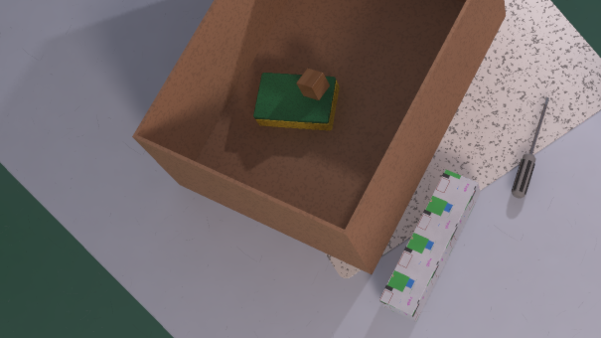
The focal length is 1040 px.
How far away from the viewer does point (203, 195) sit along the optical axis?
1.404 meters

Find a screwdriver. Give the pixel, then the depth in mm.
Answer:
[526, 164], 1300 mm

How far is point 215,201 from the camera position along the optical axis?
1.399 meters

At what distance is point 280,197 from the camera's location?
1.378 metres

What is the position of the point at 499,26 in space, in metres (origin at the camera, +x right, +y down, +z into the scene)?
(0.268, -0.192, 1.391)

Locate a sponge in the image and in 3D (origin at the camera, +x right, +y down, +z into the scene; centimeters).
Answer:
(292, 104), at (-1.1, -8.6, 139.0)

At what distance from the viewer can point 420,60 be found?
1.403 meters

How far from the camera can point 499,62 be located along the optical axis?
4.522 ft

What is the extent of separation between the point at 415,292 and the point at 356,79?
32.4cm

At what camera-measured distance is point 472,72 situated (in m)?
1.361

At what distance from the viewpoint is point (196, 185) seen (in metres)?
1.359

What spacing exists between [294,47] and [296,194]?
0.219 metres

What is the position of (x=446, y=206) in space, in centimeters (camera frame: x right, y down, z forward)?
(18.1, 4.6, 128.3)

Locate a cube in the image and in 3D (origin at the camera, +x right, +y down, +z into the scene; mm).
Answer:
[313, 84], at (17, -111, 1353)

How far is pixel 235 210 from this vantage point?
1381 mm

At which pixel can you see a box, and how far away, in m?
[430, 245], 1.270 m
